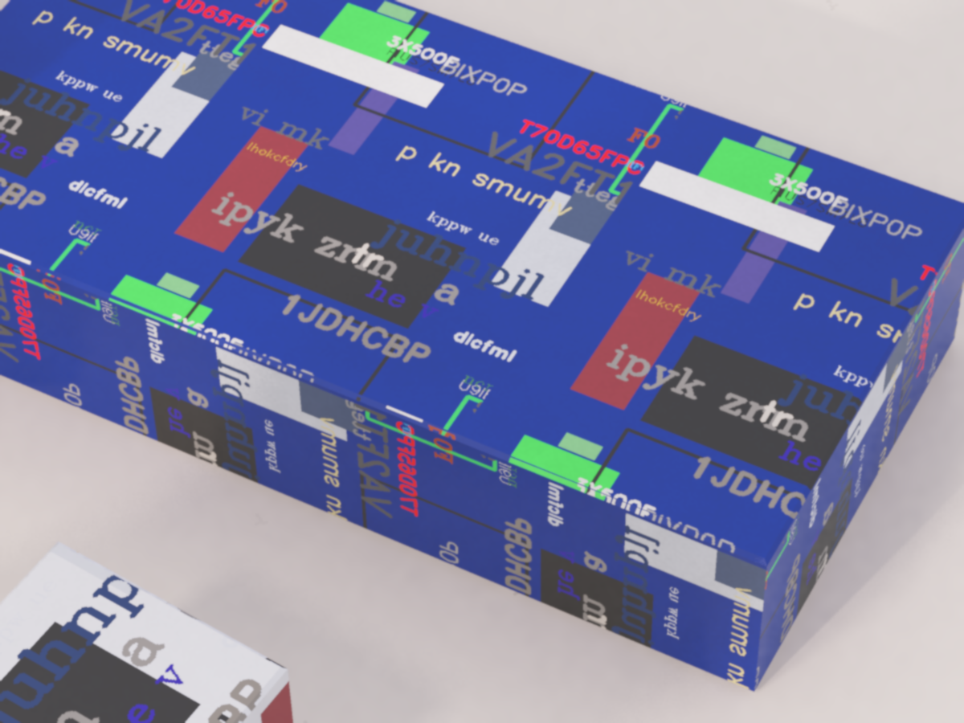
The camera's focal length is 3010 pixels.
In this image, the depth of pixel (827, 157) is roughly 55.2 cm.
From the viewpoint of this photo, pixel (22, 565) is 54.1 cm away.
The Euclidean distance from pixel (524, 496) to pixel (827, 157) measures 9.1 cm.
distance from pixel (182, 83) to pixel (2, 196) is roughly 4.2 cm
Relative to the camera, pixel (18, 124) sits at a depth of 56.0 cm.
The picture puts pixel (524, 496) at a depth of 51.2 cm.
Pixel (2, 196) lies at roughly 54.8 cm from the camera.
